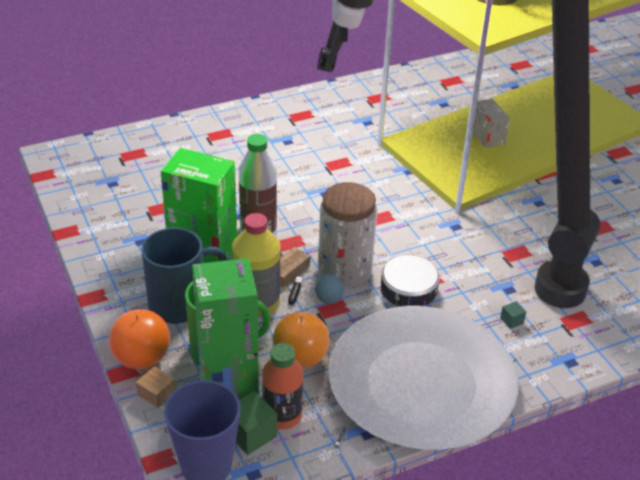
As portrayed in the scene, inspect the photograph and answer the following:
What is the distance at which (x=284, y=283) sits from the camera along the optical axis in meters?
1.51

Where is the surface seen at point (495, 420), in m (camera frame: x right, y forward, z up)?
(0.225, 1.307, -0.232)

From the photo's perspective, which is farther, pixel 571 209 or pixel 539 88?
pixel 539 88

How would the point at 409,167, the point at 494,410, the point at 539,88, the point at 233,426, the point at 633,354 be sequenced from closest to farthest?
the point at 233,426 → the point at 494,410 → the point at 633,354 → the point at 409,167 → the point at 539,88

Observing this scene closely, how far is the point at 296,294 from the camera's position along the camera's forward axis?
4.869ft

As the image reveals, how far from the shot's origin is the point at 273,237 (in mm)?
1410

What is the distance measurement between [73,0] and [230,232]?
7.164 ft

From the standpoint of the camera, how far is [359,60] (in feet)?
10.50

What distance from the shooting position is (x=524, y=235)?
1.62 m

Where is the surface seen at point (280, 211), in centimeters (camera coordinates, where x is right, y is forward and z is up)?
(-6.4, 164.3, 4.6)

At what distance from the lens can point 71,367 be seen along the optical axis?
2.20 metres

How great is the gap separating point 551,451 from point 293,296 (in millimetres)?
855

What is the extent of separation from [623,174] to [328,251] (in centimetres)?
59.1

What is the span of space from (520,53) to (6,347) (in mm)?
1268

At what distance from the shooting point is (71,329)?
228.9cm

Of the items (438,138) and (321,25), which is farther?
(321,25)

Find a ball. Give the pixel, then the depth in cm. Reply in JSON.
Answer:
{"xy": [329, 289], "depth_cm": 145.7}

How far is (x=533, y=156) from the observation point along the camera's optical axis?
5.747 feet
